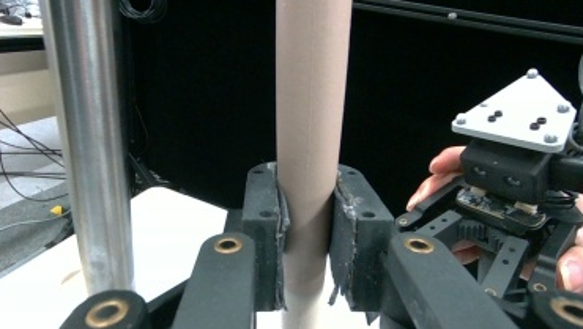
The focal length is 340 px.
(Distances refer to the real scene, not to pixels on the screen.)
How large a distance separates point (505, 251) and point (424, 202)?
0.06 metres

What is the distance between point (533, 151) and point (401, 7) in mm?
922

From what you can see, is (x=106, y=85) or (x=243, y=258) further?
(x=106, y=85)

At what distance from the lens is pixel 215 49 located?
3.993 ft

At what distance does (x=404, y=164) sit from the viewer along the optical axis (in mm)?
1164

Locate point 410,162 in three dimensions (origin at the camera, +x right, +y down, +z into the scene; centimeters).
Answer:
(39.2, -0.5, 115.5)

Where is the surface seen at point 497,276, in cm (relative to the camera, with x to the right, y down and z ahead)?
(11.0, 6.0, 18.9)

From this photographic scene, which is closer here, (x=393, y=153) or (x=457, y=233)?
(x=457, y=233)

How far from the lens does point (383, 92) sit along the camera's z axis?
3.601 ft

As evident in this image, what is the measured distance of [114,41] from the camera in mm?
87

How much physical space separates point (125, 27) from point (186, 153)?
532 mm

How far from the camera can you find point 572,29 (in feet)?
2.94

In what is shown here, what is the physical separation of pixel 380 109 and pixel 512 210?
94.4 centimetres

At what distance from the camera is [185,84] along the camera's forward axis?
51.54 inches

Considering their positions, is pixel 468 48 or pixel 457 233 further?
pixel 468 48

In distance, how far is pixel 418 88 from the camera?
1062 mm

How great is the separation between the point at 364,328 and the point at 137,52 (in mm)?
1293

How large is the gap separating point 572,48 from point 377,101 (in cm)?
49.9

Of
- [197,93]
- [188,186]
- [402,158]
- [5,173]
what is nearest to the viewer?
[402,158]

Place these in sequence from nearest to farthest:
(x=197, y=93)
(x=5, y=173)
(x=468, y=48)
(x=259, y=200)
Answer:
(x=259, y=200), (x=468, y=48), (x=197, y=93), (x=5, y=173)

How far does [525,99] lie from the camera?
0.21 meters

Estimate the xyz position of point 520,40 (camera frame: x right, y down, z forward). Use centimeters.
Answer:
(60.8, -33.1, 93.9)

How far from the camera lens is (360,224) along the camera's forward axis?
0.253 feet
